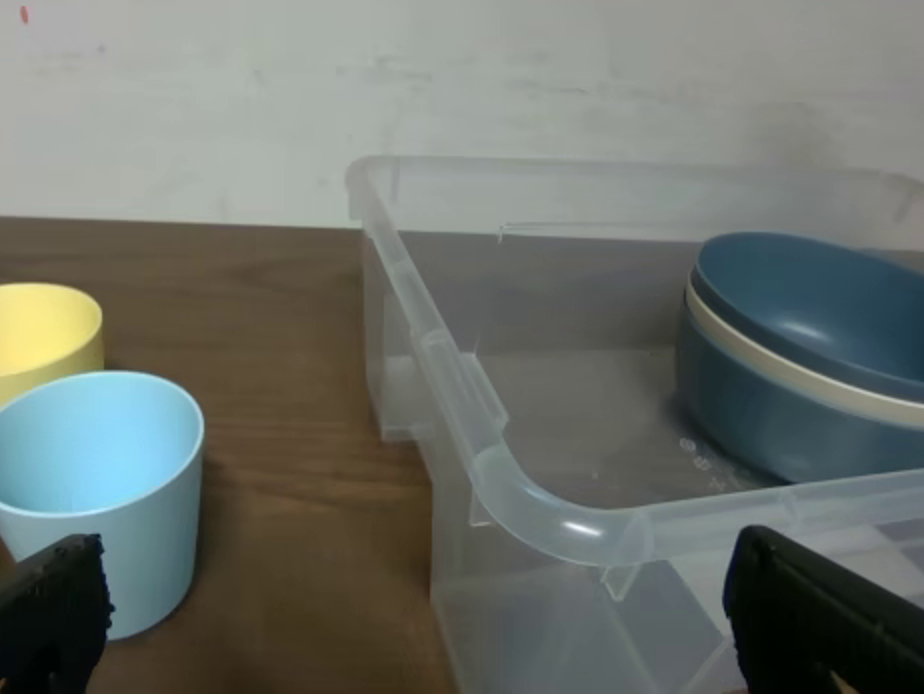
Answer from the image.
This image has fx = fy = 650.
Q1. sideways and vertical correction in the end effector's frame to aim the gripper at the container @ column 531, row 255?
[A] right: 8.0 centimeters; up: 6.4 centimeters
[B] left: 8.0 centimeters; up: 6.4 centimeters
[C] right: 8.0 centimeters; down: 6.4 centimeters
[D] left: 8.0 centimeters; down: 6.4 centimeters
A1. [C] right: 8.0 centimeters; down: 6.4 centimeters

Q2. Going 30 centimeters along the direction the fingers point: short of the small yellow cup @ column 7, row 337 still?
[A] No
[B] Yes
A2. [A] No

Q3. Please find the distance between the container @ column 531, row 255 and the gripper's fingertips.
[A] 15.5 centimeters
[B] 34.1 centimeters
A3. [B] 34.1 centimeters

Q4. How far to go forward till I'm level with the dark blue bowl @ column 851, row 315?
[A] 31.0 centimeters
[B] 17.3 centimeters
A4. [A] 31.0 centimeters

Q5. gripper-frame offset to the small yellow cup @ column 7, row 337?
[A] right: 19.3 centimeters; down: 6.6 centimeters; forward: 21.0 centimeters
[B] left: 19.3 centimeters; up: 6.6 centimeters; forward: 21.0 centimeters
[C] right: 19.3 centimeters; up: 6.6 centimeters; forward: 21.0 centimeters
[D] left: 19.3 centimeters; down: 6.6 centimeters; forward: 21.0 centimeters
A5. [D] left: 19.3 centimeters; down: 6.6 centimeters; forward: 21.0 centimeters

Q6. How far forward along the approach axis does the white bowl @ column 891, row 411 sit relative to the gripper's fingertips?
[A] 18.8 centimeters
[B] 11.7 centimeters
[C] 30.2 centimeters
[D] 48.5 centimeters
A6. [A] 18.8 centimeters

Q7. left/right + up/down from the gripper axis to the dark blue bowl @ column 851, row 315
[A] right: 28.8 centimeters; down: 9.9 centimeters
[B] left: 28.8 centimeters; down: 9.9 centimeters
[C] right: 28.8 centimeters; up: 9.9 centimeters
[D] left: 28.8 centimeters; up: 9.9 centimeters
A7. [A] right: 28.8 centimeters; down: 9.9 centimeters

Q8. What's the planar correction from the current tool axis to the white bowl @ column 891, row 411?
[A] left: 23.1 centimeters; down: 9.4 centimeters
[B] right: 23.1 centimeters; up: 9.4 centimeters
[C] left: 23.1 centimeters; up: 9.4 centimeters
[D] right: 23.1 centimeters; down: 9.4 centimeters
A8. [D] right: 23.1 centimeters; down: 9.4 centimeters

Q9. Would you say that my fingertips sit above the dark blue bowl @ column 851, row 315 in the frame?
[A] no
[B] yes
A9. [A] no

